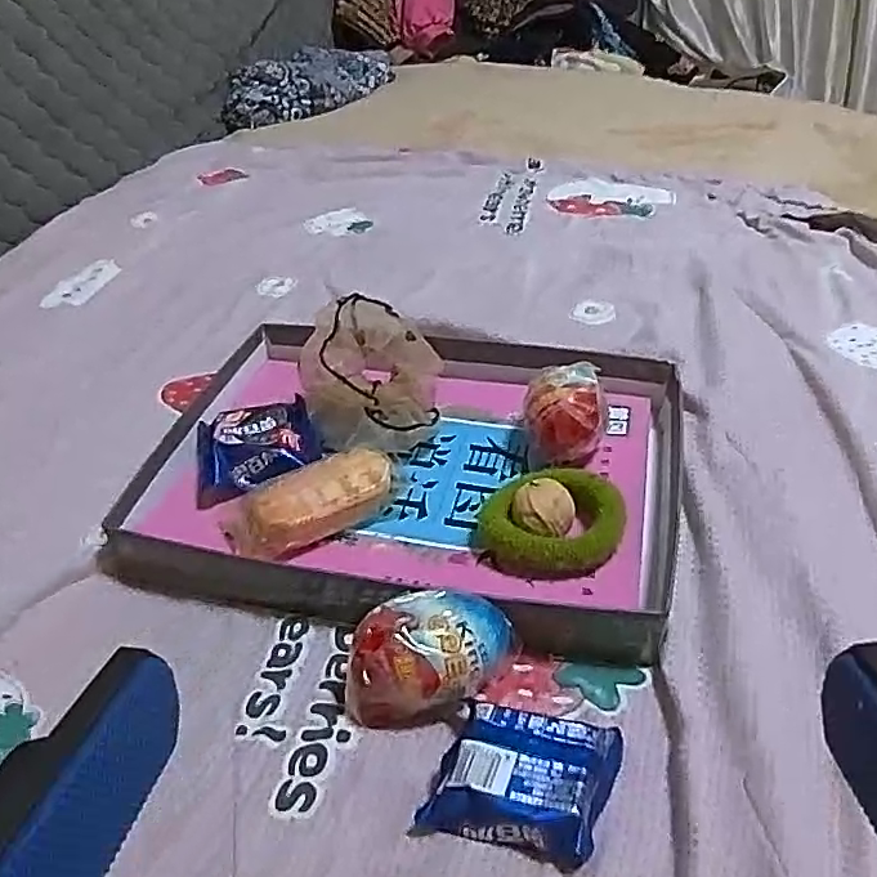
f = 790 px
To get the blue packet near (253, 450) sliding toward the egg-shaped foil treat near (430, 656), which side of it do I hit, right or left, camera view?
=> left
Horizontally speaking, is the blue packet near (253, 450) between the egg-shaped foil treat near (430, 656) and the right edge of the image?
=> no
